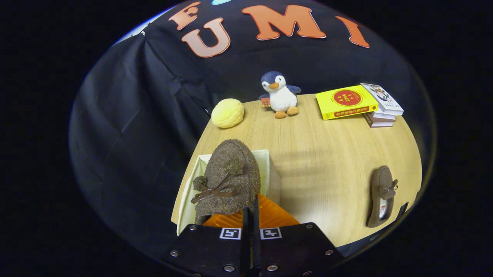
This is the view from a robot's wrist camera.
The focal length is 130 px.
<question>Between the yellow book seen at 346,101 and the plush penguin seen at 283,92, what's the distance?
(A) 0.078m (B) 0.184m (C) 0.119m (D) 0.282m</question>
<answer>(D) 0.282m</answer>
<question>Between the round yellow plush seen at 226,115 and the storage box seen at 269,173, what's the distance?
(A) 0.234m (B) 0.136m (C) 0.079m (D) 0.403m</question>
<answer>(D) 0.403m</answer>
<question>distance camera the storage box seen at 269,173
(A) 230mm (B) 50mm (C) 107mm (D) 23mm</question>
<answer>(A) 230mm</answer>
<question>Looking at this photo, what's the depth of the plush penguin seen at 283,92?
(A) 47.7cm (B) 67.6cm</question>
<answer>(A) 47.7cm</answer>
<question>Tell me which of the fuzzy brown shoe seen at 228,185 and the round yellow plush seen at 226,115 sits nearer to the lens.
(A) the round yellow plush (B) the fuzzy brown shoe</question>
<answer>(B) the fuzzy brown shoe</answer>
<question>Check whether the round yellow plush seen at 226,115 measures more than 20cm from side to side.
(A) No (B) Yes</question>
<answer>(A) No</answer>
